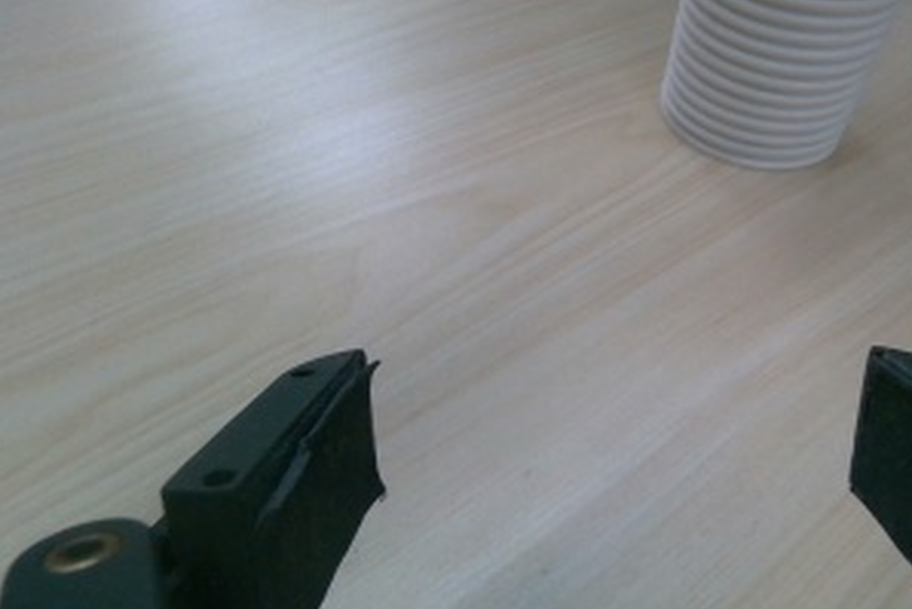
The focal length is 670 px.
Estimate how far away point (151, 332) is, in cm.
18.4
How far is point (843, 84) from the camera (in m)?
0.224
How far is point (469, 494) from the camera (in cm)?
16.1
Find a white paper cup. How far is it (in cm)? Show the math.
Location: (778, 38)
Edges: (668, 73), (867, 73)
Apparent size = 867 - 668 = 199 px
Real size: about 6.8 cm
Distance = focal length * real size / apparent size = 670 * 6.8 / 199 = 22.9 cm
